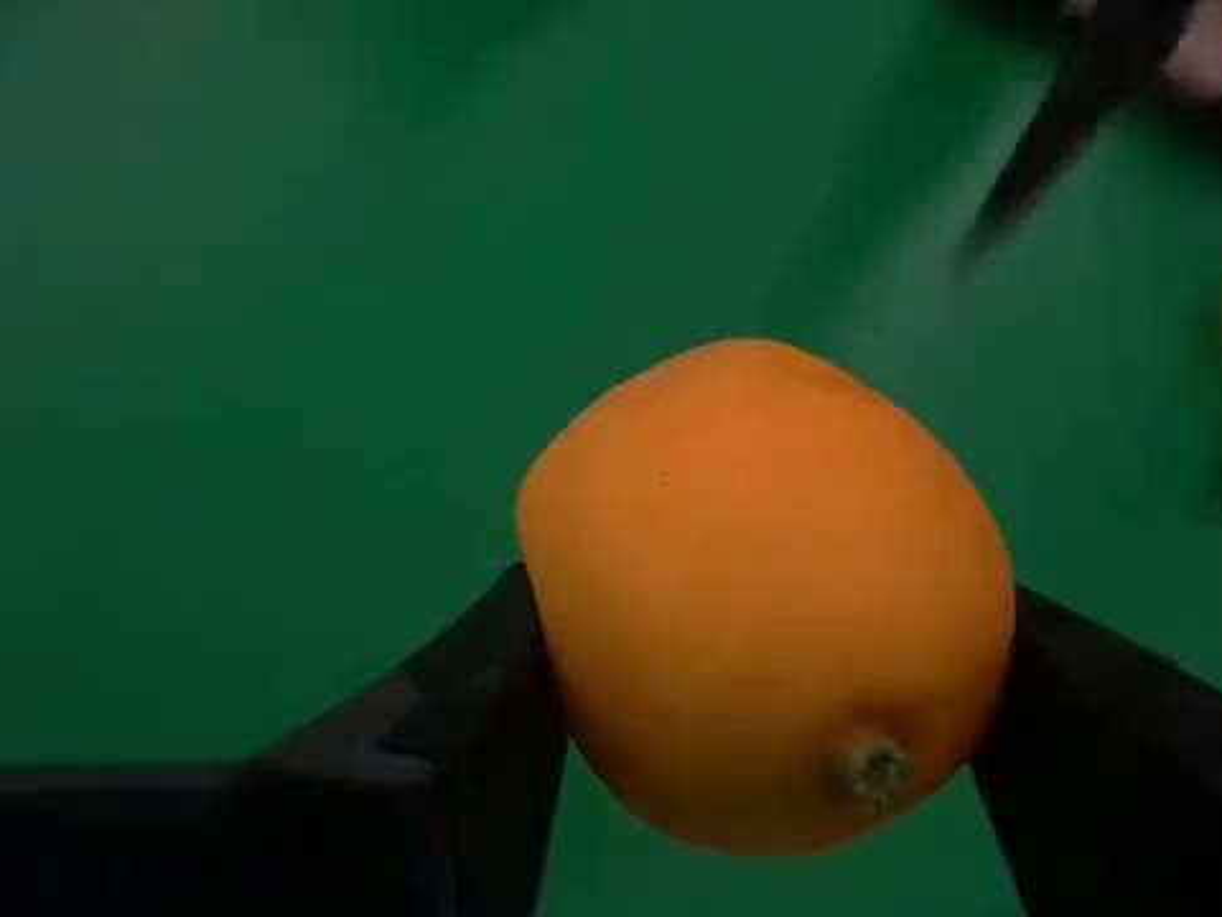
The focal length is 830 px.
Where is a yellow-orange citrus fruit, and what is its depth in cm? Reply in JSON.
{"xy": [767, 551], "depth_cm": 7.7}
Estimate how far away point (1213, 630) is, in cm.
40.0
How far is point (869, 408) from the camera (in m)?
0.091
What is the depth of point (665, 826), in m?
0.085
